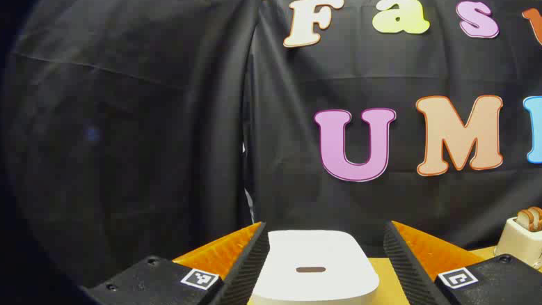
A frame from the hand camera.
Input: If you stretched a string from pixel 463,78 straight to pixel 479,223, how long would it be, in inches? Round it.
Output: About 26 inches.
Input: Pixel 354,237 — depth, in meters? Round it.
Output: About 0.79 meters.
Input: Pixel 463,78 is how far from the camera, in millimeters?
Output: About 535 millimeters.
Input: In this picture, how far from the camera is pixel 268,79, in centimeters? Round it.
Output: About 94 centimeters.
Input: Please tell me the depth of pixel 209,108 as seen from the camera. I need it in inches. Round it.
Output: About 32 inches.
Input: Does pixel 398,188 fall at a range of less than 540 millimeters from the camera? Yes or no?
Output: No.
